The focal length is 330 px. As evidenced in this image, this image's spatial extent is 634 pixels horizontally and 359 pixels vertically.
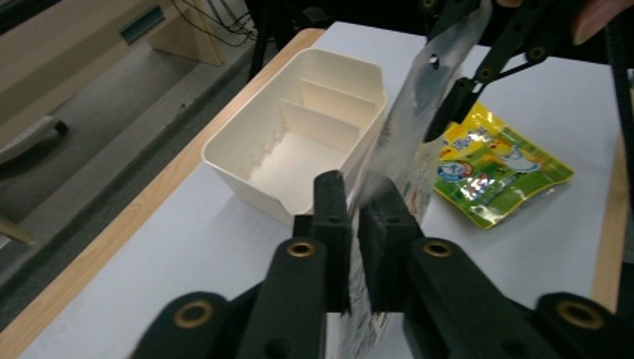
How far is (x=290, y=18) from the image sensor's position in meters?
1.506

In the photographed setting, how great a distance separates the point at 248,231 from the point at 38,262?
4.086 feet

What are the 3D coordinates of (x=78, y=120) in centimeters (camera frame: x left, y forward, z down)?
(122.3, 164.9, -30.4)

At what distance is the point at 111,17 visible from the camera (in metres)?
1.237

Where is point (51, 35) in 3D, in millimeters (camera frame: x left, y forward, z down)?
(908, 1102, -494)

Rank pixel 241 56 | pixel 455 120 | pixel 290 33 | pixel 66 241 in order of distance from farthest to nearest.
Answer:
pixel 241 56 > pixel 290 33 > pixel 66 241 > pixel 455 120

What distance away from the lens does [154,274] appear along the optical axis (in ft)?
1.309

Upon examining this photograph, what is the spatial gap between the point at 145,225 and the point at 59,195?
126.4 centimetres

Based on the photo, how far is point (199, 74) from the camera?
5.662 feet

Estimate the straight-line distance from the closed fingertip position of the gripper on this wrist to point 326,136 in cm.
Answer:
34.8

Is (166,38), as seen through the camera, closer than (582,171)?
No

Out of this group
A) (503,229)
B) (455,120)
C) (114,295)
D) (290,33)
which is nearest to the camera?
(455,120)

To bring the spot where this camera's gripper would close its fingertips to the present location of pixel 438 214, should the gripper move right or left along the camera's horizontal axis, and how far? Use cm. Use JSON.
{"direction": "right", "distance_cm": 13.4}

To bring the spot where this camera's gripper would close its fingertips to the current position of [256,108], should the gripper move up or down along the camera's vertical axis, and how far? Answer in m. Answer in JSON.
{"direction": "up", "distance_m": 0.102}

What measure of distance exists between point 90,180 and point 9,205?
350 mm

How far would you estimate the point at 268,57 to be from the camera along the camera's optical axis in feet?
5.590

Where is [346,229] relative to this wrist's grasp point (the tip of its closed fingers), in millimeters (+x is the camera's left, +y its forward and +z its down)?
(2, -34, 5)

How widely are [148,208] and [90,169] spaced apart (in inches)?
47.57

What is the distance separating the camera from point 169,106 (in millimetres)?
1601

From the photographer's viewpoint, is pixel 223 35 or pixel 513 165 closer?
pixel 513 165

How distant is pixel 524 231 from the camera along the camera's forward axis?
0.355m

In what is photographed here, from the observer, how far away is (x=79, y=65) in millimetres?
1198

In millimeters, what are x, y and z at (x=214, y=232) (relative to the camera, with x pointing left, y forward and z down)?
(133, 420, 69)

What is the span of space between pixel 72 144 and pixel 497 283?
6.054ft

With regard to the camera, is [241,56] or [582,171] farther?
[241,56]

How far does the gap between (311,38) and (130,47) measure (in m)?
1.028

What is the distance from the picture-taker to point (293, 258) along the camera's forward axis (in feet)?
0.226
